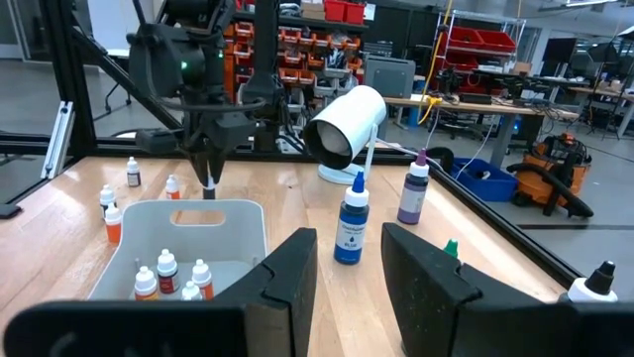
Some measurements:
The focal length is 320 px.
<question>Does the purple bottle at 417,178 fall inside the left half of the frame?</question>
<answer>no</answer>
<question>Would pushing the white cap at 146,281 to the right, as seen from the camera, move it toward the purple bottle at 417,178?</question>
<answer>yes</answer>
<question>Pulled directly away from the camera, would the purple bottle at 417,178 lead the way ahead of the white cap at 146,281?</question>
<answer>yes</answer>
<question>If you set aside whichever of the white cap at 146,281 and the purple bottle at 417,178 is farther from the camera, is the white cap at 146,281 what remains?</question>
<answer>yes</answer>
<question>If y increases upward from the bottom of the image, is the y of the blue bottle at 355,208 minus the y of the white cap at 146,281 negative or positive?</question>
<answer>positive</answer>
